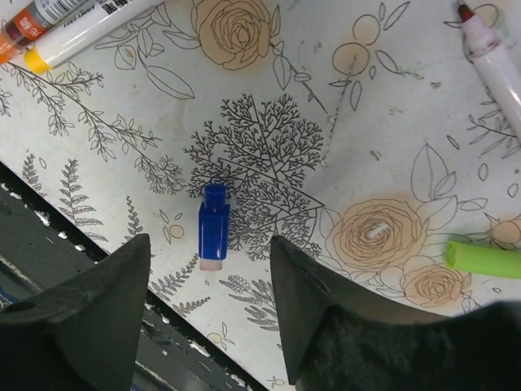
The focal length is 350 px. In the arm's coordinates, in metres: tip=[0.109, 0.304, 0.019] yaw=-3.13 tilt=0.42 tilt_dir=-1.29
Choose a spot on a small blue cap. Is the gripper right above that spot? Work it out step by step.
Small blue cap: at (214, 211)
Where the gripper would land: (211, 231)
Offset right in the picture ≈ 0.001 m
Offset up in the picture ≈ 0.010 m
Picture right, in the arm's axes = (cos(yaw), sin(yaw)) = (cos(-3.13), sin(-3.13)) = (-1.000, -0.012)
Picture up, in the arm's axes = (-sin(yaw), cos(yaw)) = (0.012, -1.000)
Move = offset right × picture right + offset up × picture up = 0.001 × (-1.000, -0.012) + 0.010 × (0.012, -1.000) = (-0.001, -0.010) m
Target = tip + move = (0.109, 0.304) + (-0.001, -0.010) = (0.108, 0.294) m
Distance to move = √((-0.001)² + (-0.010)²) = 0.010 m
Lined up (within 0.02 m)? 0.010 < 0.02, so yes
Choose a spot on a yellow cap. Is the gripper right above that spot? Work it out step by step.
Yellow cap: at (39, 67)
Where the gripper would land: (211, 231)
Offset right in the picture ≈ -0.063 m
Offset up in the picture ≈ 0.069 m
Picture right, in the arm's axes = (cos(yaw), sin(yaw)) = (cos(-3.13), sin(-3.13)) = (-1.000, -0.012)
Picture up, in the arm's axes = (-sin(yaw), cos(yaw)) = (0.012, -1.000)
Move = offset right × picture right + offset up × picture up = -0.063 × (-1.000, -0.012) + 0.069 × (0.012, -1.000) = (0.064, -0.068) m
Target = tip + move = (0.109, 0.304) + (0.064, -0.068) = (0.173, 0.236) m
Distance to move = √(0.064² + (-0.068)²) = 0.093 m
Lined up (within 0.02 m)? 0.093 ≥ 0.02, so no
